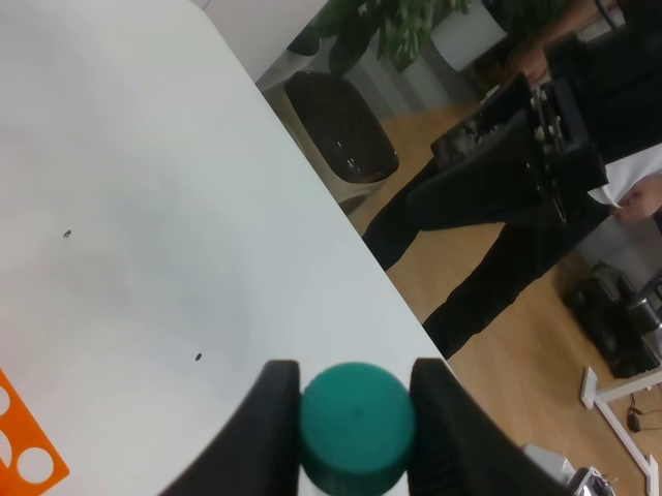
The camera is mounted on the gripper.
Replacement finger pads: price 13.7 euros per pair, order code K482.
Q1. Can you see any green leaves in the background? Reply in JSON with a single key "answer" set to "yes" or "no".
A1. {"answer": "yes"}

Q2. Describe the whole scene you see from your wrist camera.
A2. Your dark gripper fingers are around a round teal object, above a white tabletop with a flat orange piece with round holes at its left edge. Beyond the table, a person in dark trousers stands on a wood-coloured floor, with a black robotic device in front of them. A leafy plant and a dark object with a grey base are in the background.

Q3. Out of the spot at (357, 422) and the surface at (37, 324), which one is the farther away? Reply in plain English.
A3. The surface at (37, 324) is the more distant one.

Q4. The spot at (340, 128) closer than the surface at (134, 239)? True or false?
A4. False.

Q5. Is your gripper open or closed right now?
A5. Partly open, around an object

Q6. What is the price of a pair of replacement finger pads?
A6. 13.7 euros

